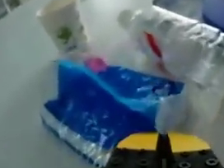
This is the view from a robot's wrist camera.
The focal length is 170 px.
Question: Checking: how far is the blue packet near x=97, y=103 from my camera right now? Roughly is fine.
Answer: From where the picture was taken, the blue packet near x=97, y=103 is about 140 mm away.

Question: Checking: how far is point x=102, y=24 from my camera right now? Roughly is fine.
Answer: From where the picture was taken, point x=102, y=24 is about 309 mm away.

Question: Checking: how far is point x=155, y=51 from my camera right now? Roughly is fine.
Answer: From where the picture was taken, point x=155, y=51 is about 173 mm away.

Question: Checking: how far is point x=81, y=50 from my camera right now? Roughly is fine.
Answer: From where the picture was taken, point x=81, y=50 is about 267 mm away.

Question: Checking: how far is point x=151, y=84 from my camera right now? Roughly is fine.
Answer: From where the picture was taken, point x=151, y=84 is about 152 mm away.

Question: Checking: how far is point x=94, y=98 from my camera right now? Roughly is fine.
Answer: From where the picture was taken, point x=94, y=98 is about 142 mm away.

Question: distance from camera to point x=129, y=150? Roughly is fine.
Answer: From the lens, point x=129, y=150 is about 92 mm away.

